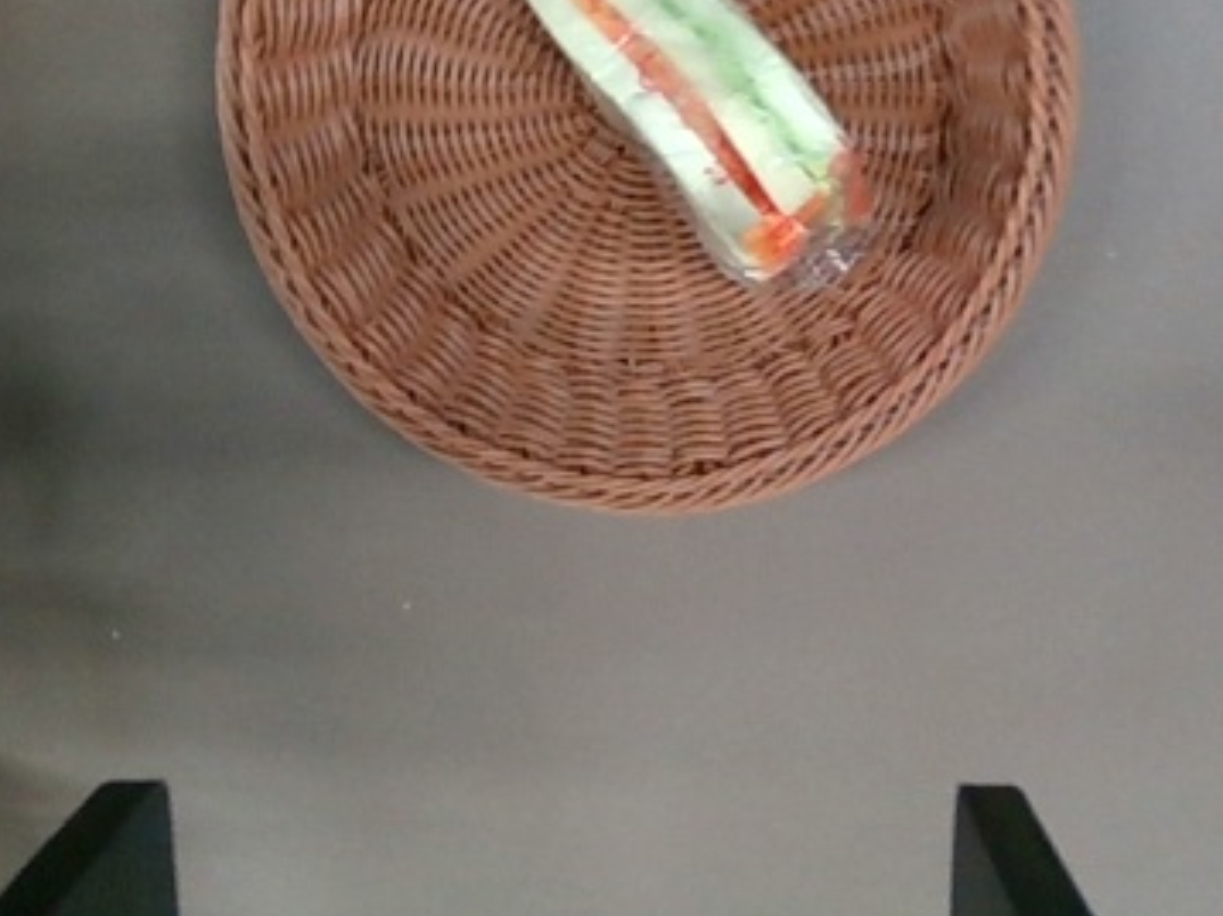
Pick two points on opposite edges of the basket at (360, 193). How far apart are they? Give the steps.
Actual size ≈ 29.2 cm
Edges: (216, 76), (1074, 76)
Size in the image = 1074 - 216 = 858 px
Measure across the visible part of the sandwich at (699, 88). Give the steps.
Actual size ≈ 5.0 cm
Edges: (636, 136), (768, 38)
Size in the image = √((768 - 636)² + (136 - 38)²) = 164 px
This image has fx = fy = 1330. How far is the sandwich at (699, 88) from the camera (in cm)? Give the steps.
Distance = focal length · actual size / size in the image = 1330 · 5.0 / 164 = 40.5 cm
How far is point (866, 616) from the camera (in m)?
0.572
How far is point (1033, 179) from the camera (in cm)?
44.8
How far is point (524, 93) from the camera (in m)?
0.493
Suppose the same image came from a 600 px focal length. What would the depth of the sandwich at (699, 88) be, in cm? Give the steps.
Distance = focal length · actual size / size in the image = 600 · 5.0 / 164 = 18.3 cm
